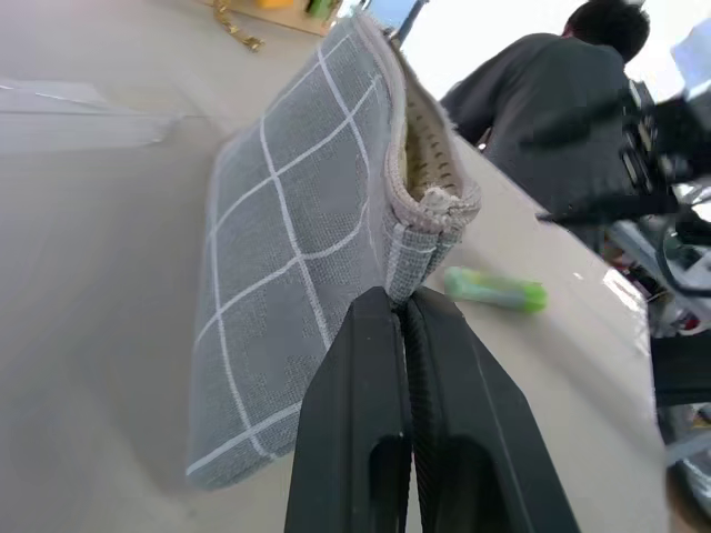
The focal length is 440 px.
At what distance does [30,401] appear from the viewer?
12.9 cm

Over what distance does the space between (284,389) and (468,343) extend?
0.243ft

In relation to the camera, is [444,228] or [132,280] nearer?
[444,228]

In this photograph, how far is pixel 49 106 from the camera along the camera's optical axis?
0.731 ft

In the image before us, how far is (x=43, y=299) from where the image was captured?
151mm

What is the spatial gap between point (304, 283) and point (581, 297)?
0.410 m

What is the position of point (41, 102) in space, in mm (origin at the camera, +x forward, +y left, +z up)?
(221, 159, 86)

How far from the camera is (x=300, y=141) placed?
185 mm

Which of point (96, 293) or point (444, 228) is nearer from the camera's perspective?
point (444, 228)

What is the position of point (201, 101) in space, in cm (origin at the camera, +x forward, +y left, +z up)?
(31.3, 11.0, 12.1)

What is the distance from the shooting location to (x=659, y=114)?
0.278 m

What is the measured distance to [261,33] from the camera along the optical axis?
19.49 inches

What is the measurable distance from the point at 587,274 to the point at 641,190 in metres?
0.266

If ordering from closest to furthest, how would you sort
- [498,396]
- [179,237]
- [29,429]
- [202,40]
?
1. [498,396]
2. [29,429]
3. [179,237]
4. [202,40]

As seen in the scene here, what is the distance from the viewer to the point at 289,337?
137mm

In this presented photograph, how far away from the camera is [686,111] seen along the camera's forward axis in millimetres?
268

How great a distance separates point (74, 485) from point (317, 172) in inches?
4.93

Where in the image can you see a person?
(532,123)
